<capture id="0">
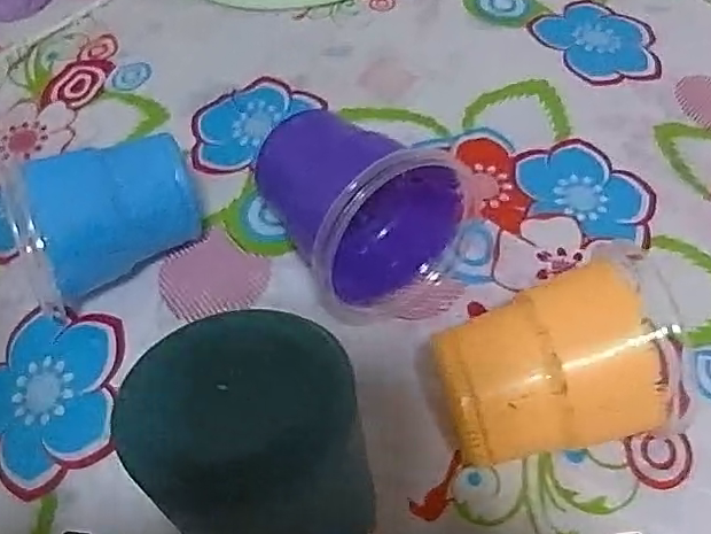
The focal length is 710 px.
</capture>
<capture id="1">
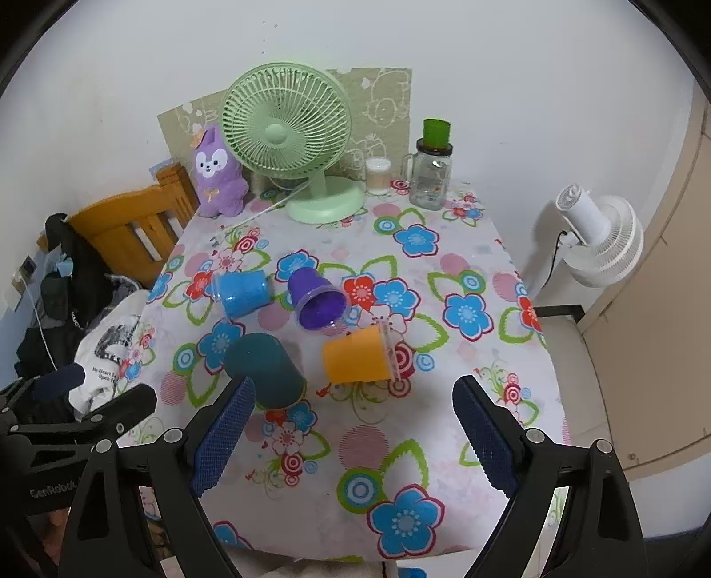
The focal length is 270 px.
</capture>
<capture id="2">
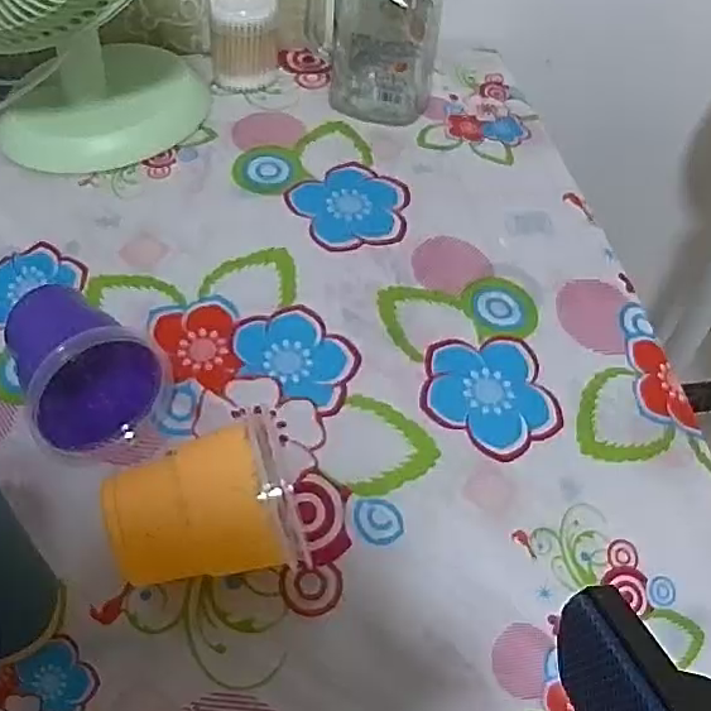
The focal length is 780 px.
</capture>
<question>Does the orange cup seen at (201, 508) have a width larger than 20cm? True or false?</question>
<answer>false</answer>
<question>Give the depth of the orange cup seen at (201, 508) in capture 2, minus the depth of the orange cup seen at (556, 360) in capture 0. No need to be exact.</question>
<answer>9cm</answer>
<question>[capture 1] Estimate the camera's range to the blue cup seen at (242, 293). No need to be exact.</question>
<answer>37cm</answer>
